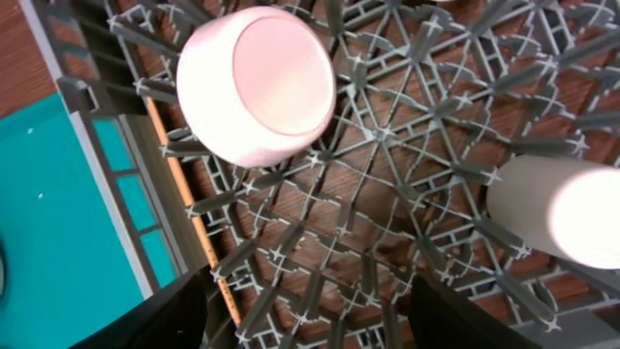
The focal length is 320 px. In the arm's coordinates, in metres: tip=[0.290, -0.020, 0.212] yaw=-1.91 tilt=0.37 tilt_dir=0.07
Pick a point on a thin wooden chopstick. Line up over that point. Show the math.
Thin wooden chopstick: at (184, 194)
Where the gripper would land: (342, 189)
Gap right in the picture: about -0.155 m
Gap up in the picture: about -0.007 m
Picture right, in the arm's axes = (cos(yaw), sin(yaw)) = (cos(-1.91), sin(-1.91)) = (-0.333, -0.943)
Picture up, in the arm's axes = (-sin(yaw), cos(yaw)) = (0.943, -0.333)
Move = gap right * picture right + gap up * picture up = -0.155 * (-0.333, -0.943) + (-0.007) * (0.943, -0.333) = (0.045, 0.148) m
Goal = tip + move = (0.290, -0.020) + (0.045, 0.148) = (0.335, 0.128) m
Distance to move = sqrt(0.045^2 + 0.148^2) = 0.155 m
Lined up to begin with (within 0.02 m)? 0.155 >= 0.02, so no
